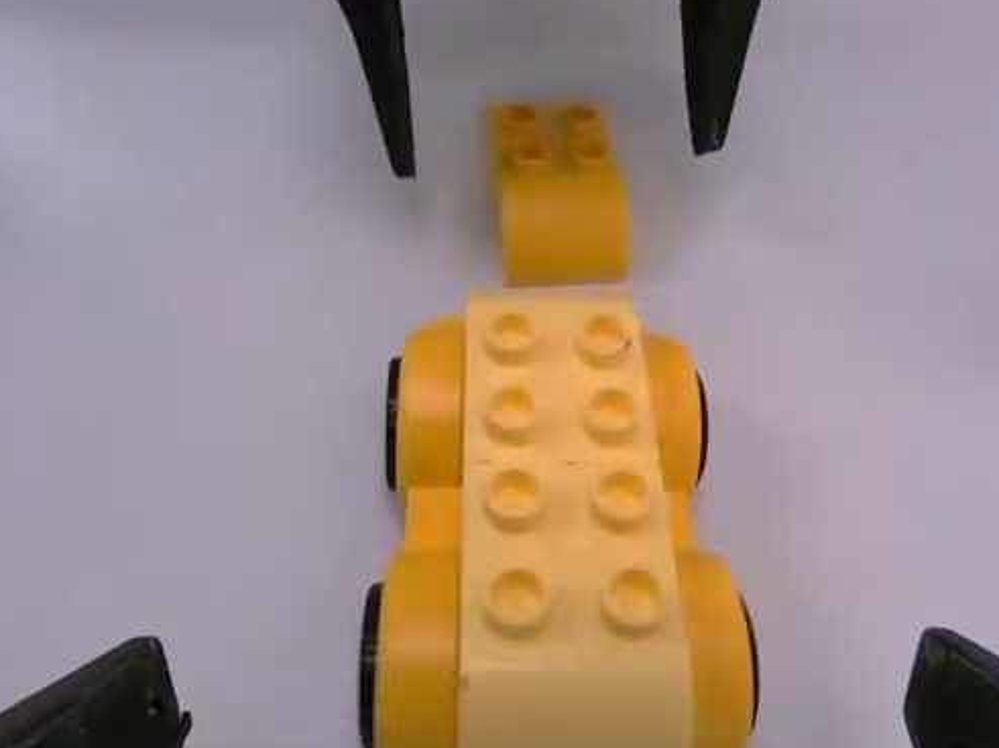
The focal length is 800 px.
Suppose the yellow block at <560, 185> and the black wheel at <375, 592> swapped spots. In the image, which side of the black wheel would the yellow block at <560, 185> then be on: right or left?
left
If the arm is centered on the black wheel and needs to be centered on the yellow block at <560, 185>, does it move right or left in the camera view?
right
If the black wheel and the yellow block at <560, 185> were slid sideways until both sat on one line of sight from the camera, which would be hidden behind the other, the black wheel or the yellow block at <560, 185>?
the yellow block
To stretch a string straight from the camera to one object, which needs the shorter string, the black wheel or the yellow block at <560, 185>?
the black wheel
